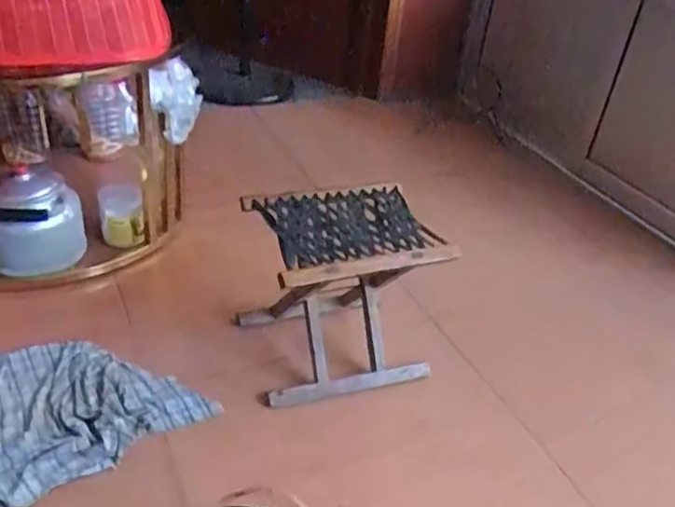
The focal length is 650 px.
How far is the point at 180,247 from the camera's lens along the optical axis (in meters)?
1.422

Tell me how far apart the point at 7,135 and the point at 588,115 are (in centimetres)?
161.9

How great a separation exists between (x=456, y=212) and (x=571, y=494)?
3.587 feet

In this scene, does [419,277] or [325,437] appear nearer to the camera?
[325,437]

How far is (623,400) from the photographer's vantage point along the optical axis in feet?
4.510

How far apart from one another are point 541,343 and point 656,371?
28.3cm

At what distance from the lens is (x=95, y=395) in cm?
111.3

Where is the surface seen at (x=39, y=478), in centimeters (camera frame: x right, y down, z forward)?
(-44.5, 33.7, 97.2)

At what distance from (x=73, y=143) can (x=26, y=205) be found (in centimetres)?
54.4

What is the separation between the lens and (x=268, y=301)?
1.303 meters

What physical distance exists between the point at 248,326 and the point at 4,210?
1.674 feet

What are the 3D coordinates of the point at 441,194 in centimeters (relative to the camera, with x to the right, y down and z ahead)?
(34.0, -19.3, 212.5)

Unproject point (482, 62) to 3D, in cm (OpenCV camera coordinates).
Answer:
(50.0, -65.8, 224.3)

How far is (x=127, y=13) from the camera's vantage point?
1.515m

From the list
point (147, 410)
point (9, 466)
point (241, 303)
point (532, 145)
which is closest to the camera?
point (9, 466)

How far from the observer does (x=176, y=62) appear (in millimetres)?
1325

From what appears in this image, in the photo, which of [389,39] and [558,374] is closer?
[558,374]

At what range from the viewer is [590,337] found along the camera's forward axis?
162.1 cm

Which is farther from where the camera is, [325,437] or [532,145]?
[532,145]

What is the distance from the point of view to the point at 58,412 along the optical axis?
1.060 metres

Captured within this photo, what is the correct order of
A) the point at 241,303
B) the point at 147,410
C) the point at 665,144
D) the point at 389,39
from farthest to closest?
1. the point at 389,39
2. the point at 665,144
3. the point at 241,303
4. the point at 147,410

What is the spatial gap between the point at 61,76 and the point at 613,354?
1.329m

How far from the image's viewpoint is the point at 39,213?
124.0cm
